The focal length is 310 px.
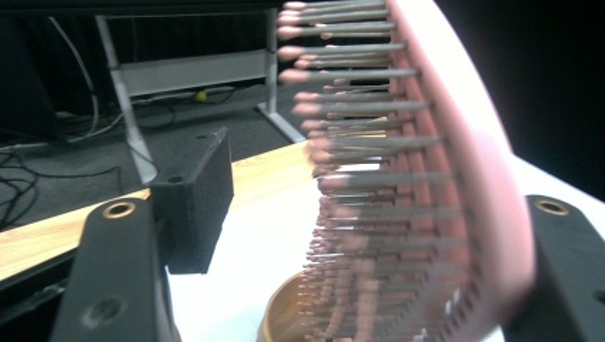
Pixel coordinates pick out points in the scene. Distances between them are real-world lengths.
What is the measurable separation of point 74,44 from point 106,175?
0.547m

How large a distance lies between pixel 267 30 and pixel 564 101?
4.056ft

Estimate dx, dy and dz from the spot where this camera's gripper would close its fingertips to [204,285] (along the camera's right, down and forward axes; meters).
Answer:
(-0.087, 0.100, 0.150)

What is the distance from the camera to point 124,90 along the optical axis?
1343mm

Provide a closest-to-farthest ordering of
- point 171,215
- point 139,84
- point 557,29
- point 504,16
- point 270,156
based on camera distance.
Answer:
point 171,215
point 270,156
point 557,29
point 504,16
point 139,84

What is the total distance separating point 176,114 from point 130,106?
1.268ft

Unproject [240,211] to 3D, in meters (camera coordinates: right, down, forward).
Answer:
(-0.066, 0.042, 0.326)

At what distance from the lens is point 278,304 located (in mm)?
171

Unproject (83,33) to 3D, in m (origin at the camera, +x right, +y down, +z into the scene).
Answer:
(-0.893, -0.562, 1.248)

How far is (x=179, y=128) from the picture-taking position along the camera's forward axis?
1674mm

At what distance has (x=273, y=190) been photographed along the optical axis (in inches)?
14.64

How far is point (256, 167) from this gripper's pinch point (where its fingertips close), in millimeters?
310

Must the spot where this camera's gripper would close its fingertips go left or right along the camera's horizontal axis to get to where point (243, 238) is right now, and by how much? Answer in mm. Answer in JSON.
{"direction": "left", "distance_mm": 62}

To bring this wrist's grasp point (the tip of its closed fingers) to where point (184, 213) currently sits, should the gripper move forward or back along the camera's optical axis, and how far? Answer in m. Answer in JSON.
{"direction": "back", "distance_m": 0.024}

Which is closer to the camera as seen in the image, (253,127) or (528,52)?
(528,52)

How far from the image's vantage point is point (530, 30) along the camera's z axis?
0.932 meters

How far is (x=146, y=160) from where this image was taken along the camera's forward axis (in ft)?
4.568

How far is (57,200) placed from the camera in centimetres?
119.2

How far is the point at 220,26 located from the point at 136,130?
67.2 cm

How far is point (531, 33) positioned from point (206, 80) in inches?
52.40

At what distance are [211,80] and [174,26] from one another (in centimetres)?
29.4

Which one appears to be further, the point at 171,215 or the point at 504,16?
the point at 504,16

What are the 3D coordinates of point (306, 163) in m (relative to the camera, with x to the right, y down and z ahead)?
(0.004, -0.011, 0.425)

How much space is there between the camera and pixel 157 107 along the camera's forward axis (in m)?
1.824

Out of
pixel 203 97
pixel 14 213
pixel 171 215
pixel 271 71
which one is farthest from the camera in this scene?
pixel 203 97

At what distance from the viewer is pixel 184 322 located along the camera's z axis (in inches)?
9.15
